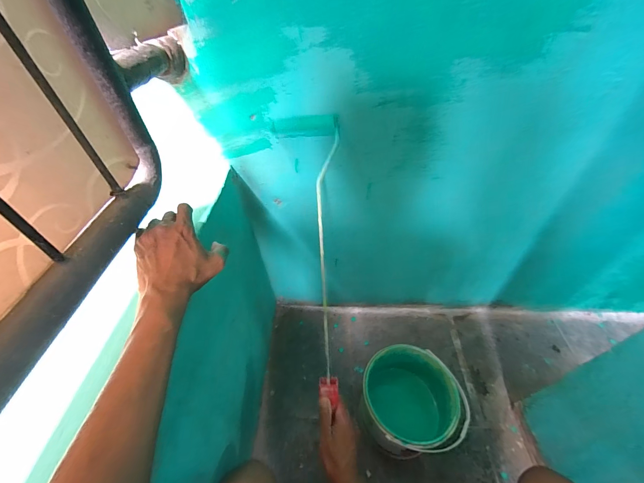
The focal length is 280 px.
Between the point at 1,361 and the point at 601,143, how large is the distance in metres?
0.857

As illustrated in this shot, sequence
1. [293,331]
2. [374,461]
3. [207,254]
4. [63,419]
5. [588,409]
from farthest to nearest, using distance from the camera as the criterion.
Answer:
[293,331], [374,461], [588,409], [207,254], [63,419]

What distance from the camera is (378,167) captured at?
0.537 metres

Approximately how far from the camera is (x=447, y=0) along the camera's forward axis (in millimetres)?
367

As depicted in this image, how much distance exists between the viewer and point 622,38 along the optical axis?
38.5cm

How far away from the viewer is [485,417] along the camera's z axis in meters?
0.679

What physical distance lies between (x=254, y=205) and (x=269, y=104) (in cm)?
22.5

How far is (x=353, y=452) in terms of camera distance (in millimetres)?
431

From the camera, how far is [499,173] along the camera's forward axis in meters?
0.554

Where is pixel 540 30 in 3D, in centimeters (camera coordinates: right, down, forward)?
(30.8, -29.8, 38.9)

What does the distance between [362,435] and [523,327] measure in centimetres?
57.1

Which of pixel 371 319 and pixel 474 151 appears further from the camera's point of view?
pixel 371 319

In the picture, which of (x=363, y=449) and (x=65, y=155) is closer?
(x=65, y=155)

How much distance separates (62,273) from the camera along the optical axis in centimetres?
25.2

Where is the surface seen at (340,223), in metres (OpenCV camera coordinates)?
(0.043, -0.041, 0.649)

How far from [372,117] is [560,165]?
383mm

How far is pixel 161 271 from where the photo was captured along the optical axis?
1.024 feet

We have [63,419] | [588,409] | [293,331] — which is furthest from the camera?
[293,331]

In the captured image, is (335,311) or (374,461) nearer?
(374,461)

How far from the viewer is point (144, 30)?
14.46 inches

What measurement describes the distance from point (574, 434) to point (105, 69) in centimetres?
91.7

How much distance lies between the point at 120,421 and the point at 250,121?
0.445 metres

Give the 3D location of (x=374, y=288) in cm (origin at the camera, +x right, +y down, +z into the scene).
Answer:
(15.6, 14.1, 82.6)
